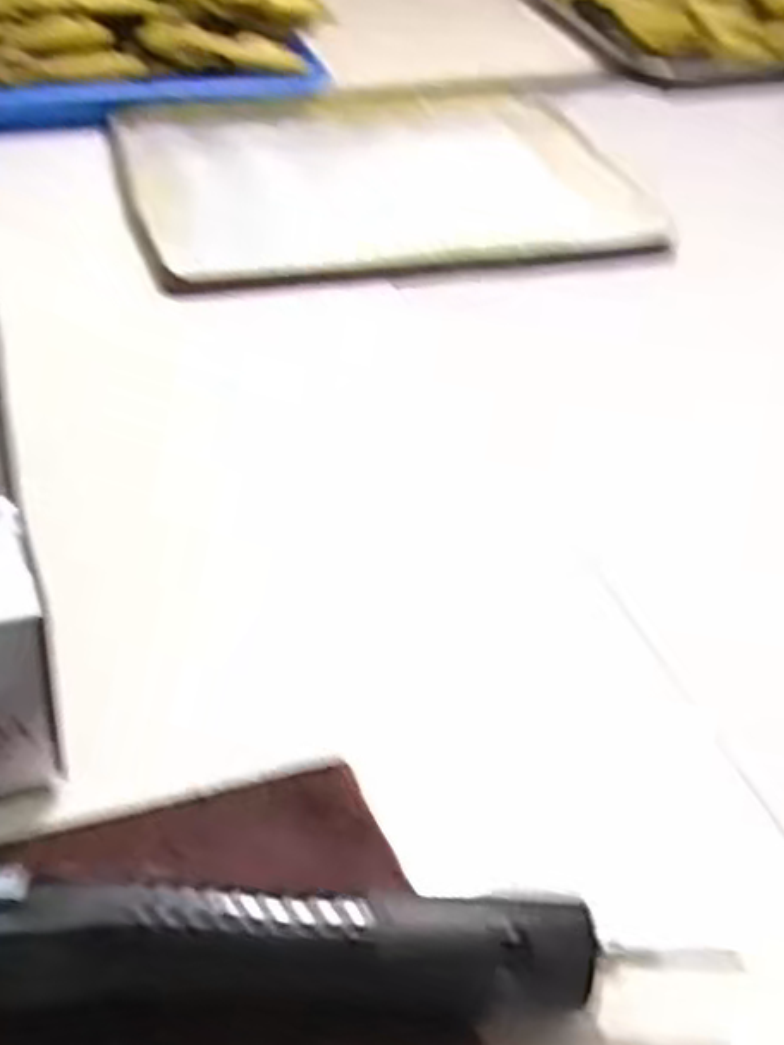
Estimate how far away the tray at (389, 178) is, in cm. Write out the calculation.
Opposite edges: (124, 216), (626, 174)
Physical size ≈ 31.6 cm
Size in pixels = √((626 - 124)² + (216 - 174)²) = 504 px
Focal length ≈ 1260 px
Distance = focal length · physical size / size in pixels = 1260 · 31.6 / 504 = 79.0 cm
